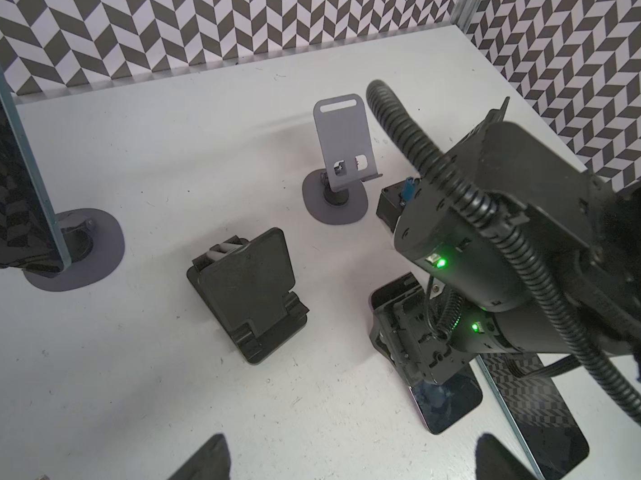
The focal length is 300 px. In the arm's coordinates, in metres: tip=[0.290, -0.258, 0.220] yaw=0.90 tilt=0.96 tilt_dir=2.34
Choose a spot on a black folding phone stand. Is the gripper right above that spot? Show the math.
Black folding phone stand: at (243, 278)
Where the gripper would land: (302, 448)
Gap right in the image: about -0.057 m
Gap up in the image: about 0.108 m
Image right, in the arm's axes = (cos(yaw), sin(yaw)) = (cos(0.90), sin(0.90)) = (0.622, 0.783)
Image up, in the arm's axes = (-sin(yaw), cos(yaw)) = (-0.783, 0.622)
Move = gap right * image right + gap up * image up = -0.057 * (0.622, 0.783) + 0.108 * (-0.783, 0.622) = (-0.120, 0.023) m
New position = tip + move = (0.290, -0.258) + (-0.120, 0.023) = (0.170, -0.235) m
Distance to move = sqrt((-0.120)^2 + 0.023^2) = 0.122 m
Lined up (within 0.02 m)? 0.122 >= 0.02, so no
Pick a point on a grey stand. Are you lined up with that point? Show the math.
Grey stand: at (89, 227)
Where the gripper would land: (302, 448)
Gap right in the image: about -0.222 m
Gap up in the image: about 0.183 m
Image right, in the arm's axes = (cos(yaw), sin(yaw)) = (cos(0.90), sin(0.90)) = (0.622, 0.783)
Image up, in the arm's axes = (-sin(yaw), cos(yaw)) = (-0.783, 0.622)
Move = gap right * image right + gap up * image up = -0.222 * (0.622, 0.783) + 0.183 * (-0.783, 0.622) = (-0.281, -0.060) m
New position = tip + move = (0.290, -0.258) + (-0.281, -0.060) = (0.009, -0.318) m
Distance to move = sqrt((-0.281)^2 + (-0.060)^2) = 0.287 m
Lined up (within 0.02 m)? 0.287 >= 0.02, so no
